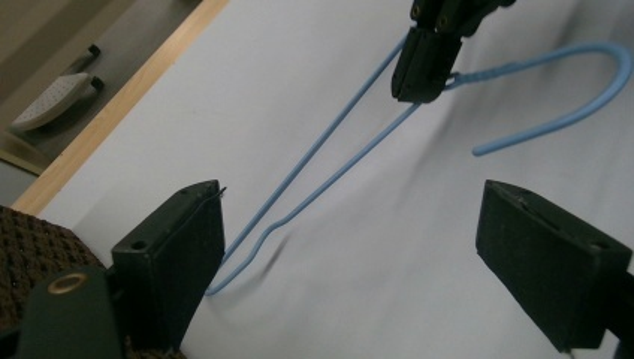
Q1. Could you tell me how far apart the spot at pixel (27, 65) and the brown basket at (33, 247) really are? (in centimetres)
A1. Approximately 119 cm.

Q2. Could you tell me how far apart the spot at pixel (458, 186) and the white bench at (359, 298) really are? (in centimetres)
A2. Approximately 10 cm.

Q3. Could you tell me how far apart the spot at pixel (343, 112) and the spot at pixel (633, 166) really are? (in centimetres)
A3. Approximately 19 cm.

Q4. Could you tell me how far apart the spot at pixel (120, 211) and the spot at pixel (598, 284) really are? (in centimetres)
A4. Approximately 35 cm.

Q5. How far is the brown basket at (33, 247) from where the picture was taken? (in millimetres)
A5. Approximately 231 mm.

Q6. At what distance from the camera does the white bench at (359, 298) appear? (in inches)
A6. Its depth is about 8 in.

